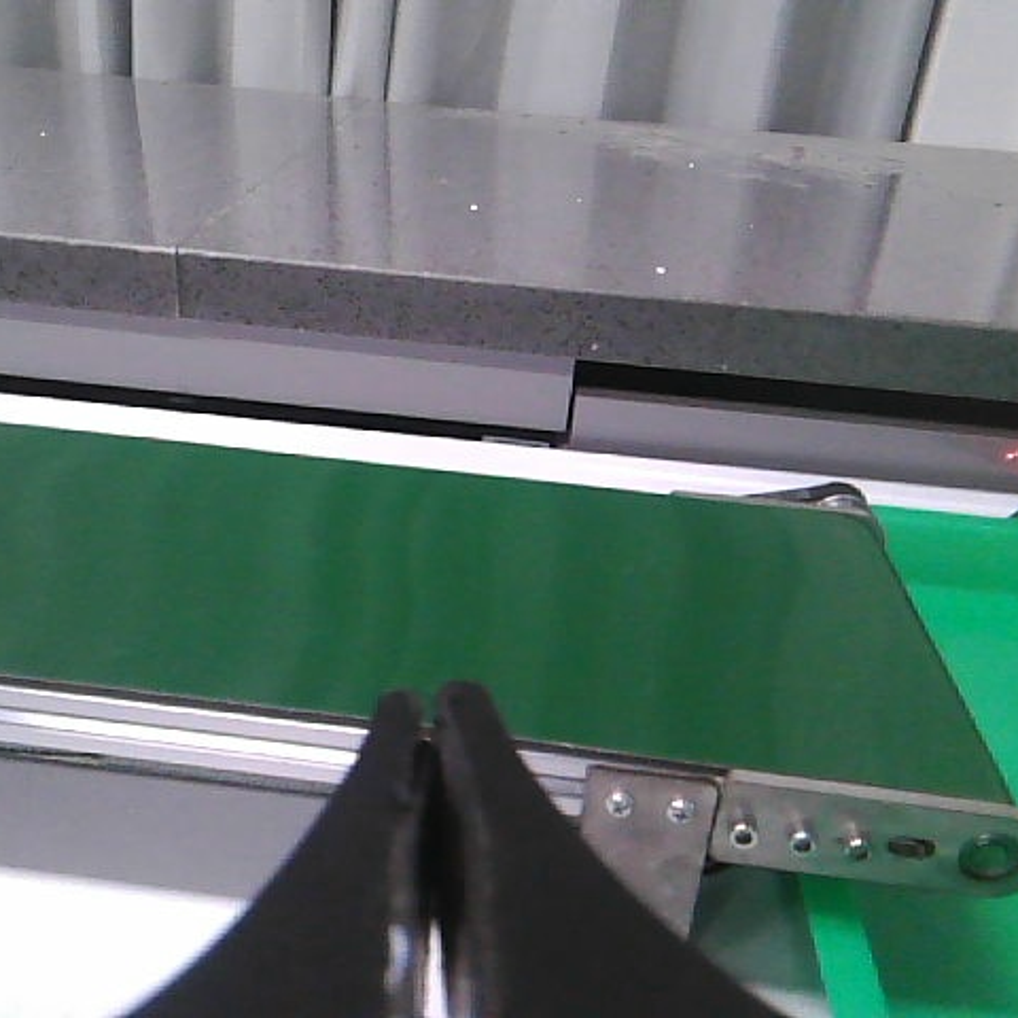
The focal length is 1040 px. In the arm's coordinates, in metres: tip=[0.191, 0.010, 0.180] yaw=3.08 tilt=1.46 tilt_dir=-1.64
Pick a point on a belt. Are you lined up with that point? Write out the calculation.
Belt: at (283, 573)
Where the gripper would land if it went straight down: below the image
Gap right in the image ≈ -0.048 m
Gap up in the image ≈ 0.198 m
Image right, in the arm's axes = (cos(yaw), sin(yaw)) = (cos(3.08), sin(3.08)) = (-0.998, 0.062)
Image up, in the arm's axes = (-sin(yaw), cos(yaw)) = (-0.062, -0.998)
Move = gap right * image right + gap up * image up = -0.048 * (-0.998, 0.062) + 0.198 * (-0.062, -0.998) = (0.036, -0.201) m
Goal = tip + move = (0.191, 0.010) + (0.036, -0.201) = (0.227, -0.191) m
Distance to move = sqrt(0.036^2 + (-0.201)^2) = 0.204 m
Lined up (within 0.02 m)? 0.204 >= 0.02, so no
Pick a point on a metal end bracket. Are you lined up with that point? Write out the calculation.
Metal end bracket: at (853, 830)
Where the gripper would land if it went straight down: below the image
Gap right in the image ≈ 0.107 m
Gap up in the image ≈ 0.109 m
Image right, in the arm's axes = (cos(yaw), sin(yaw)) = (cos(3.08), sin(3.08)) = (-0.998, 0.062)
Image up, in the arm's axes = (-sin(yaw), cos(yaw)) = (-0.062, -0.998)
Move = gap right * image right + gap up * image up = 0.107 * (-0.998, 0.062) + 0.109 * (-0.062, -0.998) = (-0.114, -0.102) m
Goal = tip + move = (0.191, 0.010) + (-0.114, -0.102) = (0.077, -0.092) m
Distance to move = sqrt((-0.114)^2 + (-0.102)^2) = 0.153 m
Lined up (within 0.02 m)? 0.153 >= 0.02, so no
